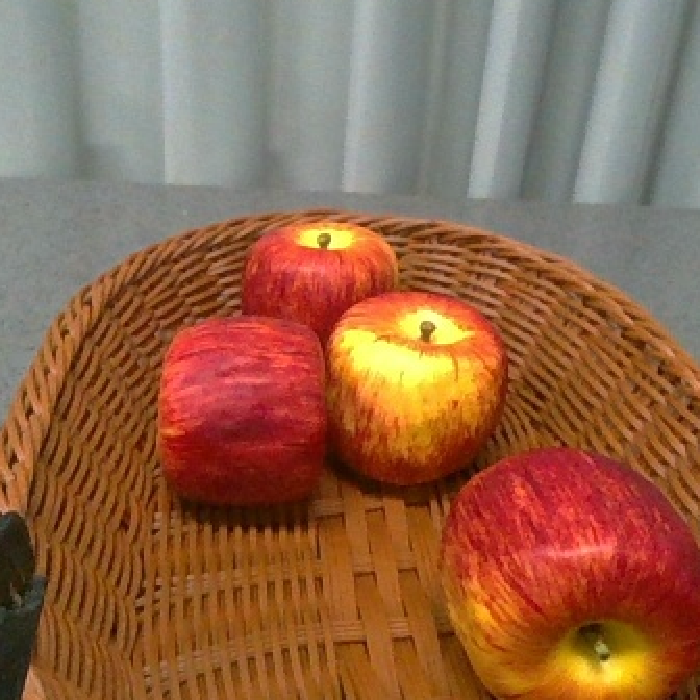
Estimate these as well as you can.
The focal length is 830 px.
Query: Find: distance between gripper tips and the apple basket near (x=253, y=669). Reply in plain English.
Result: The distance from the fingertips to the apple basket near (x=253, y=669) is 16.7 cm.
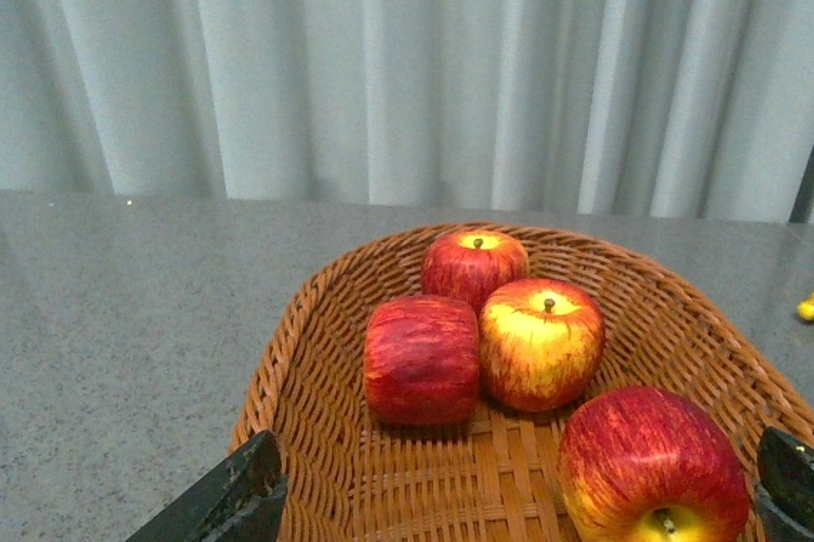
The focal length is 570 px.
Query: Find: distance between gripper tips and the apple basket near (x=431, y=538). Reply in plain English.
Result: The distance from the fingertips to the apple basket near (x=431, y=538) is 16.4 cm.
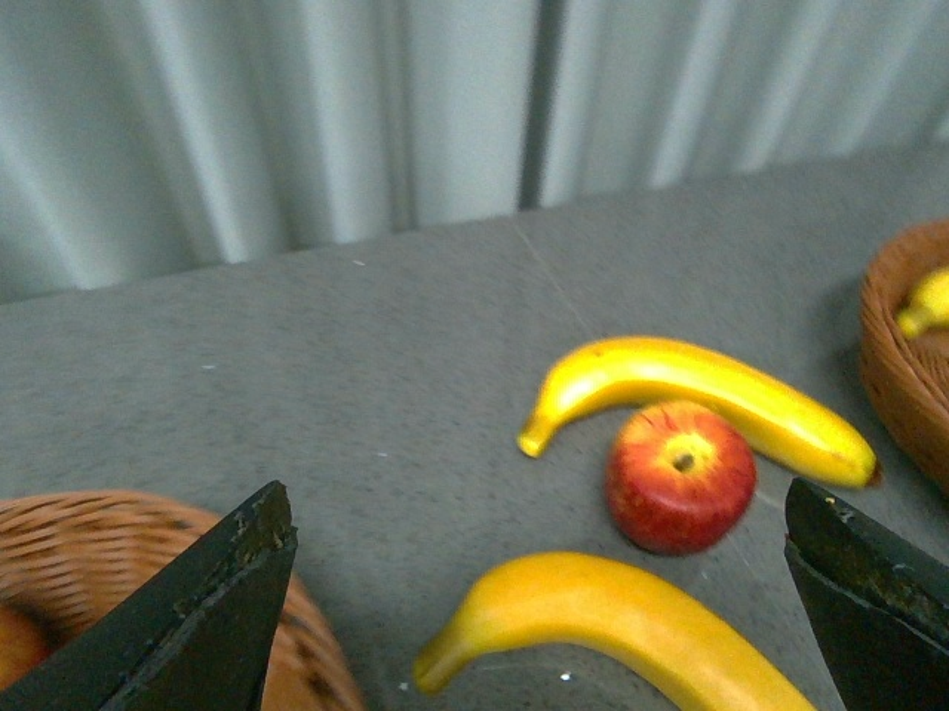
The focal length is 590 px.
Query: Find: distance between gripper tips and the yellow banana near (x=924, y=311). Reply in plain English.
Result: The distance from the fingertips to the yellow banana near (x=924, y=311) is 39.9 cm.
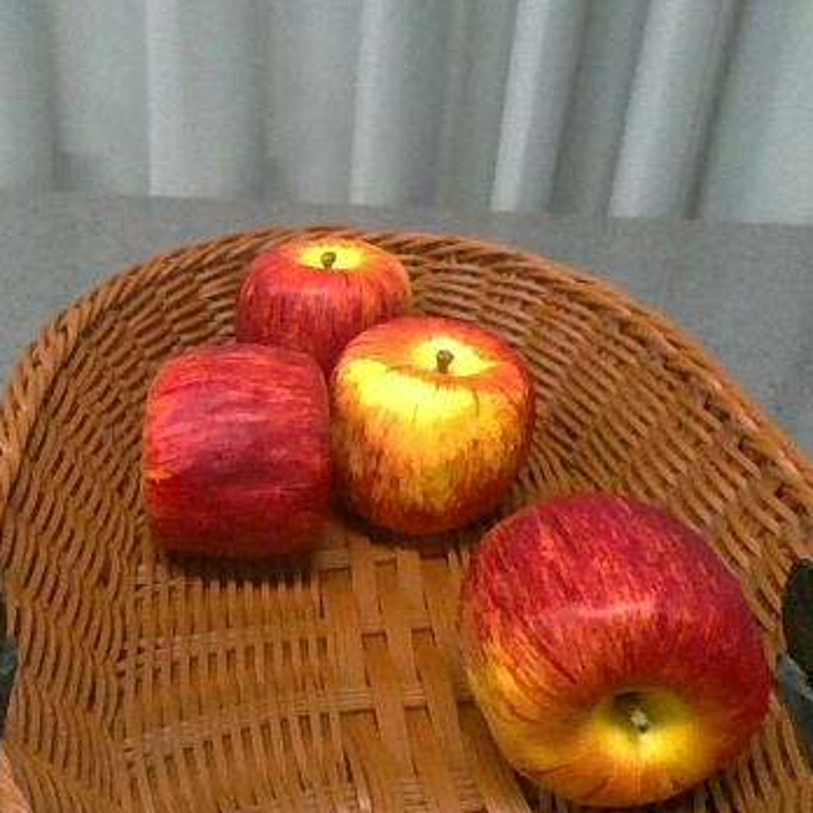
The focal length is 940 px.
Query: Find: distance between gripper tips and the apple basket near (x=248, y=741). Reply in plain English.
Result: The distance from the fingertips to the apple basket near (x=248, y=741) is 16.5 cm.
